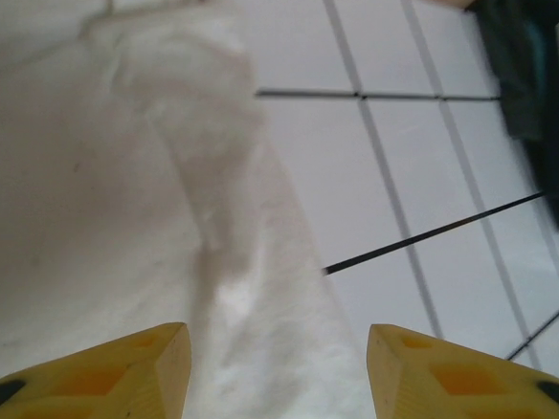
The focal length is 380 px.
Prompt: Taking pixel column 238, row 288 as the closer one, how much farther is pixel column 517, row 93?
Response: 19.2cm.

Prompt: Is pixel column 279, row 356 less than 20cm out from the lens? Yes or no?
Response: Yes.

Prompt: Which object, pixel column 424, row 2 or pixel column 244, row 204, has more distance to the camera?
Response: Pixel column 424, row 2.

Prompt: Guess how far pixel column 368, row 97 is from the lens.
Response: 25.4cm.

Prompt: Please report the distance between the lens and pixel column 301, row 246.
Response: 19.2cm.

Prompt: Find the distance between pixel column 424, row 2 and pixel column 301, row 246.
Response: 27.7cm.

